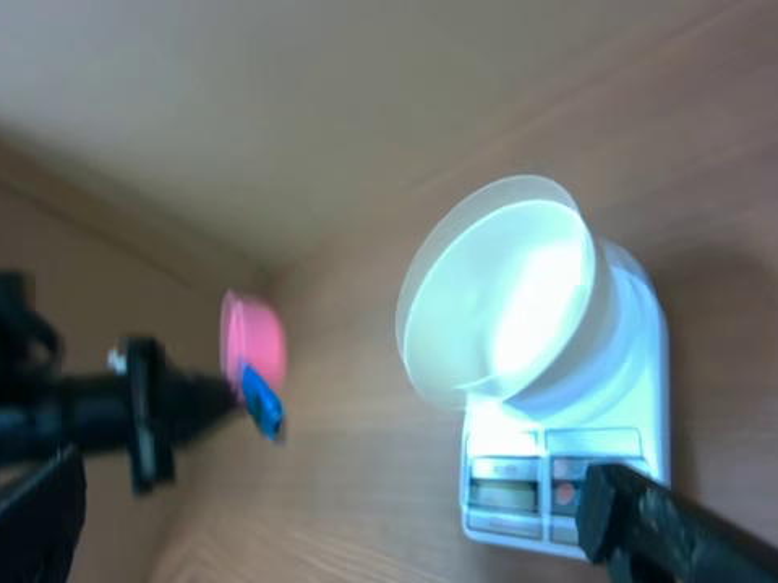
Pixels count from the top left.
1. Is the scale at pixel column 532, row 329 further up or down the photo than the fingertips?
up
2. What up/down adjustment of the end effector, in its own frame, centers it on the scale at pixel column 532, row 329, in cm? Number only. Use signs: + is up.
-12.8
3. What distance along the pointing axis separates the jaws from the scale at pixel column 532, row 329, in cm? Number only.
29.3
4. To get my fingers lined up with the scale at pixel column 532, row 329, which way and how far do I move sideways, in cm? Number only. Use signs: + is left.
-14.9
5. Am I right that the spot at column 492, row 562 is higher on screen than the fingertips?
no
